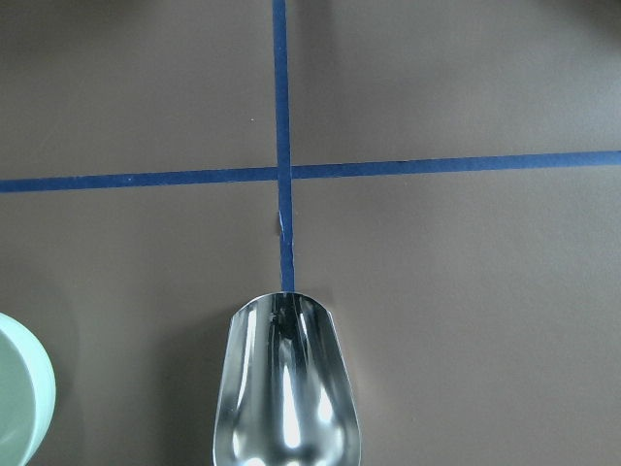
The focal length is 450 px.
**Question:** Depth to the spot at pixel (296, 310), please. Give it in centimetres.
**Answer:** Approximately 33 centimetres

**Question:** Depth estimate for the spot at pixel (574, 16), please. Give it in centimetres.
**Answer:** Approximately 33 centimetres

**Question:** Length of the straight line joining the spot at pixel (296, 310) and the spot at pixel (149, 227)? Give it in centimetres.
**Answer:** Approximately 13 centimetres

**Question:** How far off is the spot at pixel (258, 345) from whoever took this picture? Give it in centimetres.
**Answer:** Approximately 32 centimetres

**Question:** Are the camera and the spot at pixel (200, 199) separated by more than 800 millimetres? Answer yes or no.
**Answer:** No

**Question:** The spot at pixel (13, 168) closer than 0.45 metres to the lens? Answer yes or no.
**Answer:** Yes

